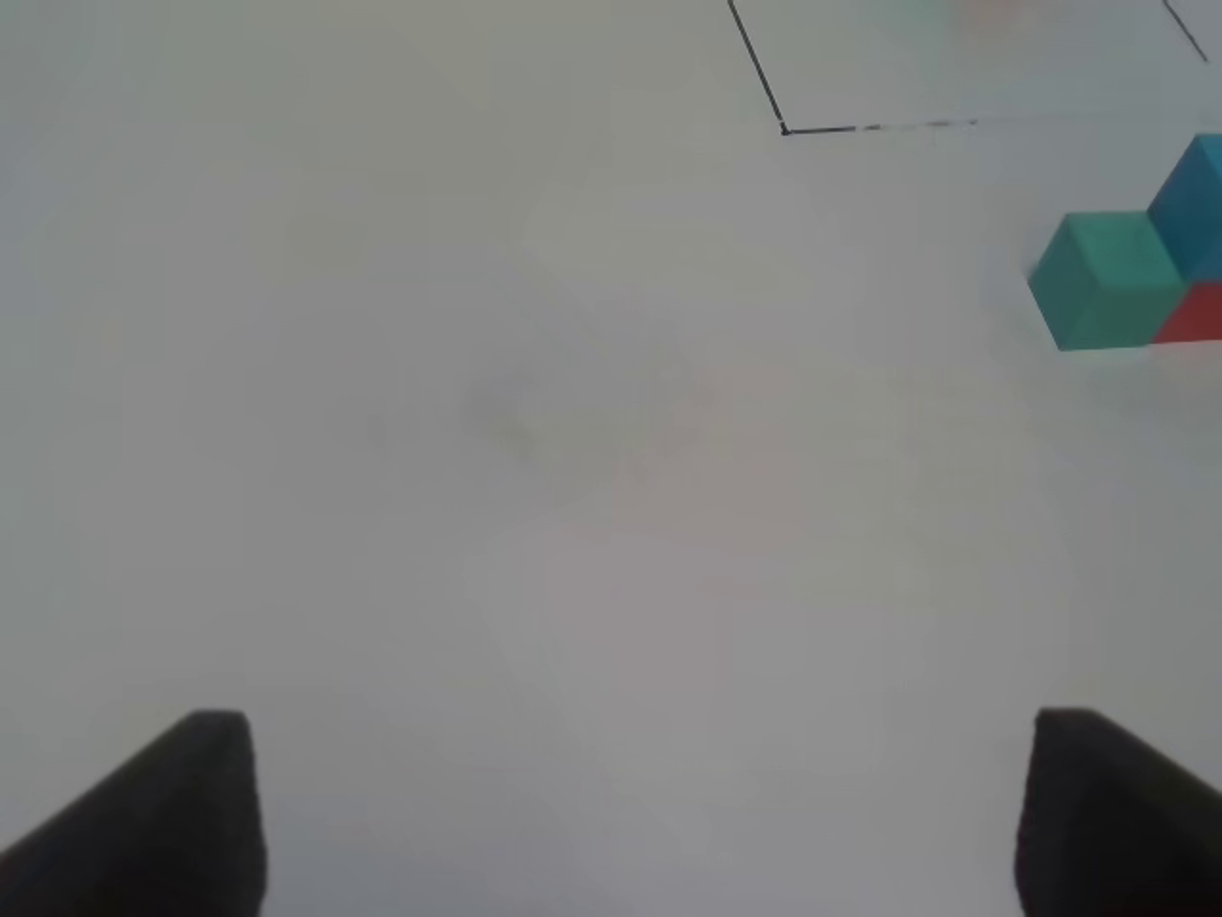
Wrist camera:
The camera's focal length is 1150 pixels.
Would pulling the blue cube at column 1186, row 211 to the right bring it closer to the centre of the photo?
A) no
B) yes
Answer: A) no
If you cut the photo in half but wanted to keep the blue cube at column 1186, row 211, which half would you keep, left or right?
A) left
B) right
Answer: B) right
